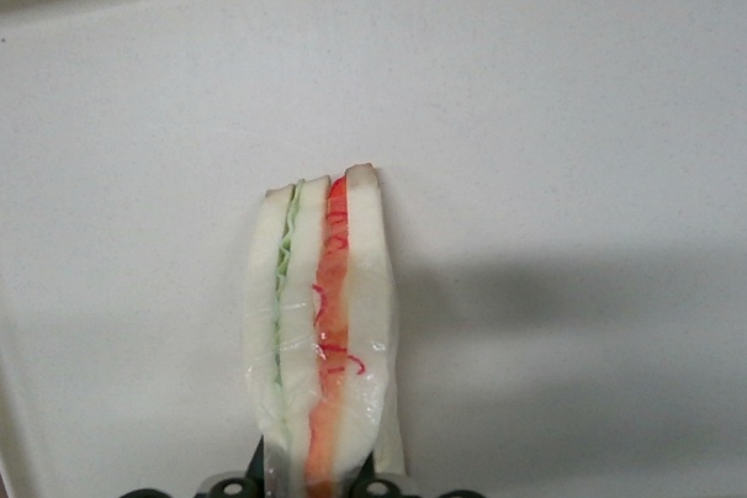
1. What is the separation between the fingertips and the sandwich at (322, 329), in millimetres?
Looks like 50 mm.
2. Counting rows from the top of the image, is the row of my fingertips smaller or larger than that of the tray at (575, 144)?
The row number is larger for the fingertips.
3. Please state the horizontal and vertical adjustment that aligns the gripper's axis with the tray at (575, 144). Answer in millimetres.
Go 98 mm right and 107 mm up.
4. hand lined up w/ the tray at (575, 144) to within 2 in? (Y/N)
N
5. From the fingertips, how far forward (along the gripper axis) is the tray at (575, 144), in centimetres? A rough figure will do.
Estimated 4 cm.
